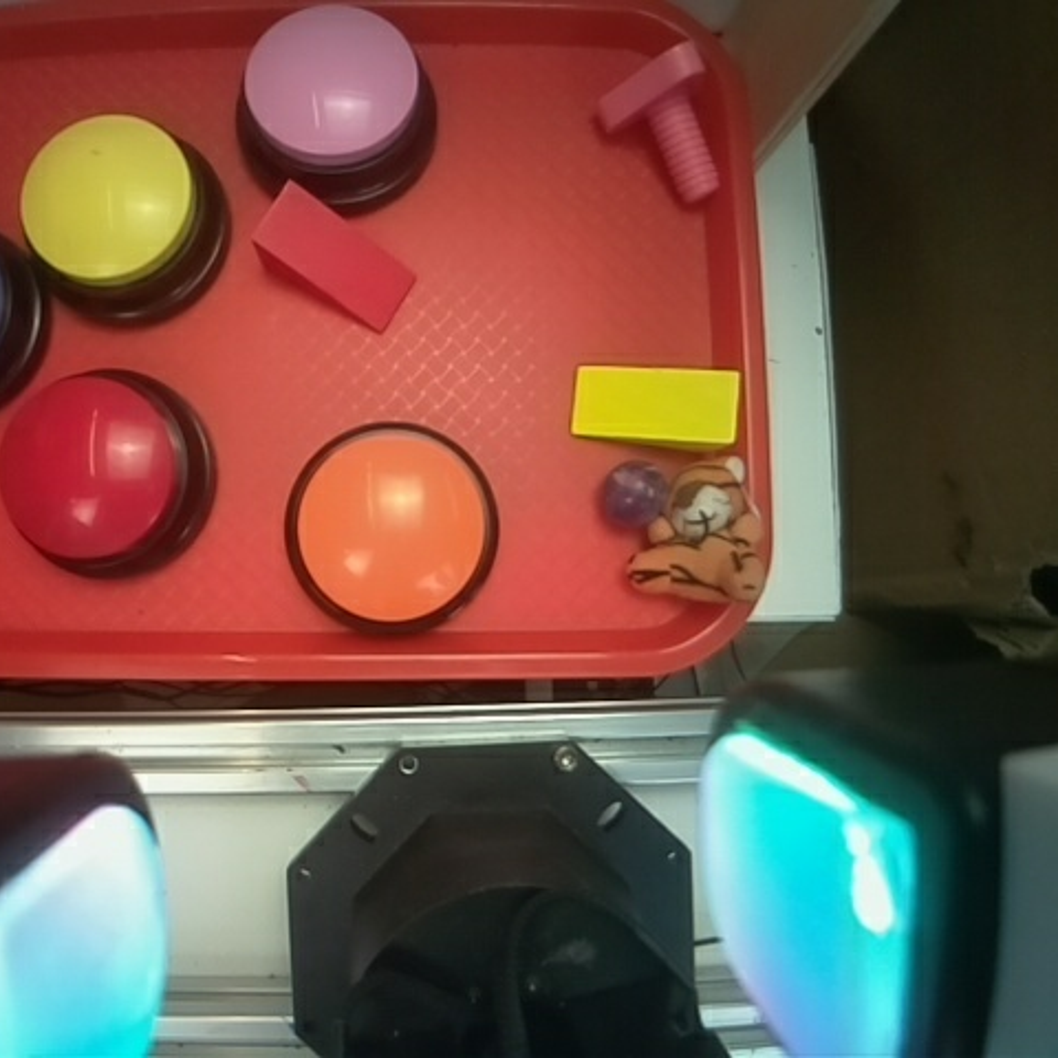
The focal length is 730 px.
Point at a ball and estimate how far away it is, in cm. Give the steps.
Pixel: (638, 492)
Opposite edges: (633, 461), (633, 530)
Size in pixels = 530 - 461 = 69 px
True size ≈ 2.8 cm
Distance = focal length · true size / size in pixels = 730 · 2.8 / 69 = 29.6 cm
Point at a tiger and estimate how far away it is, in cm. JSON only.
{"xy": [704, 536], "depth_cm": 28.9}
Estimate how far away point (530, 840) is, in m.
0.241
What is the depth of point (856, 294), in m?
0.326
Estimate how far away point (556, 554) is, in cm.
31.2
